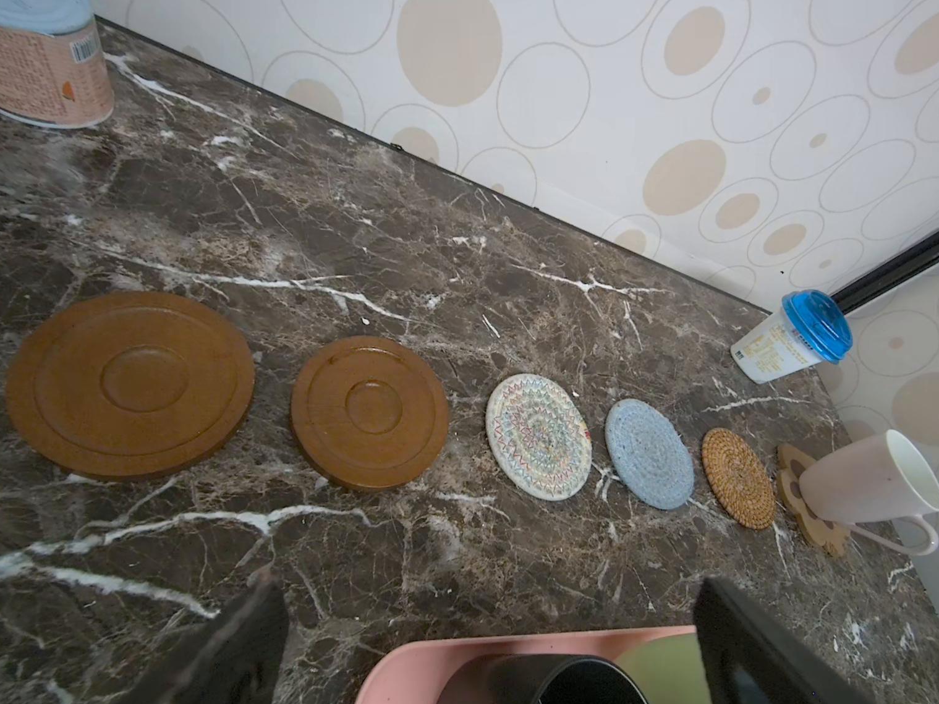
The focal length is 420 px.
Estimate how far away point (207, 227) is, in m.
0.308
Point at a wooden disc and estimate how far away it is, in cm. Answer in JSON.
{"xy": [132, 373], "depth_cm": 23.6}
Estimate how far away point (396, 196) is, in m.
0.419
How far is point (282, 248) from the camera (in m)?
0.330
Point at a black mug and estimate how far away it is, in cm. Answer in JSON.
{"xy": [536, 695], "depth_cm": 17.2}
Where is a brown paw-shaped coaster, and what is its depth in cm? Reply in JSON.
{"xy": [824, 533], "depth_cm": 48.6}
